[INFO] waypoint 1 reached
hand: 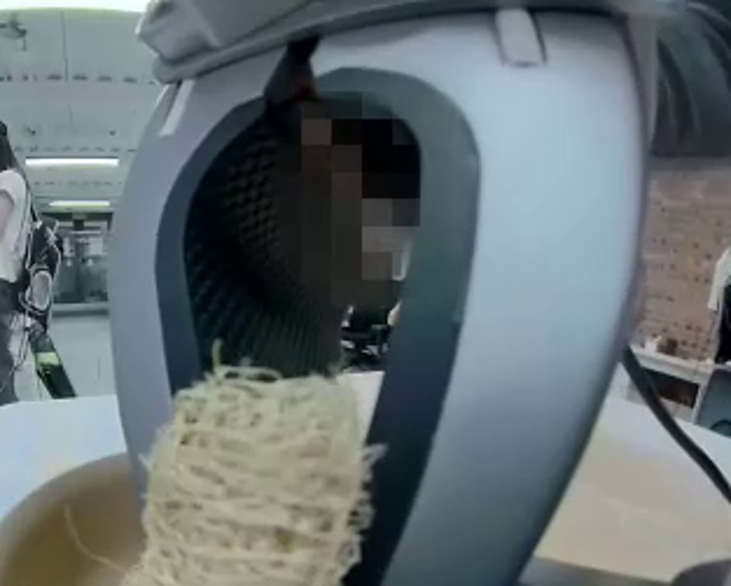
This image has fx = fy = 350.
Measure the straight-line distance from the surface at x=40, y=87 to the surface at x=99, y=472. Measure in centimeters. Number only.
420.6
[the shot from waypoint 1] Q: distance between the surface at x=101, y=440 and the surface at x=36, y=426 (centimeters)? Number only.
7.0
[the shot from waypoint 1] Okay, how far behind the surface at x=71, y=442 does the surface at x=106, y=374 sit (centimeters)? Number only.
227.9
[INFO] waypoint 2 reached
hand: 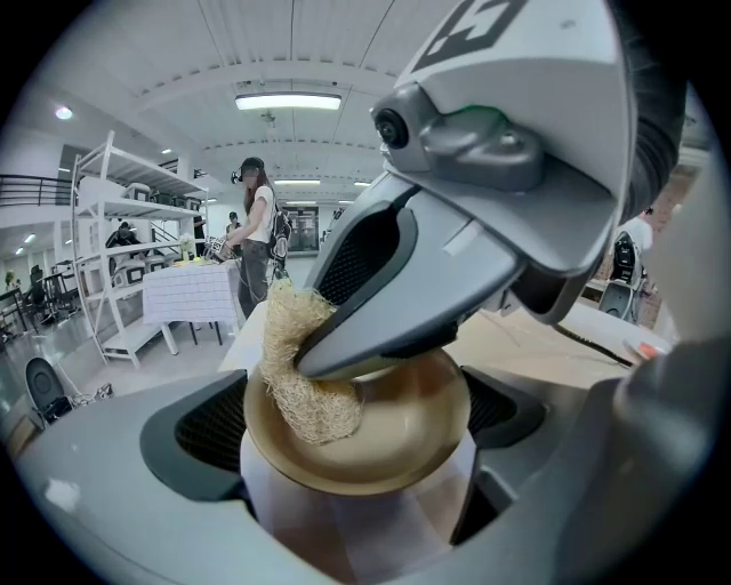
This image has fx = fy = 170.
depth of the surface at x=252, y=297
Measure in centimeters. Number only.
120.8
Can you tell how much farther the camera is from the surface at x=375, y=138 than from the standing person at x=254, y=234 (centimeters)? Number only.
165.0
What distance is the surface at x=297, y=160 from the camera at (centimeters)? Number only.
344.1
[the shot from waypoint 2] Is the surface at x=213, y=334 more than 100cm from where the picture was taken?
Yes
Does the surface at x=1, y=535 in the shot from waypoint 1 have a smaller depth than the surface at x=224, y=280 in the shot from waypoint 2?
Yes
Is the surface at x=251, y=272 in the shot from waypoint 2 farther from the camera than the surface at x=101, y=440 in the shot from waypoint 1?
Yes
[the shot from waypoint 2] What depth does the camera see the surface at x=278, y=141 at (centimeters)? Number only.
252.7
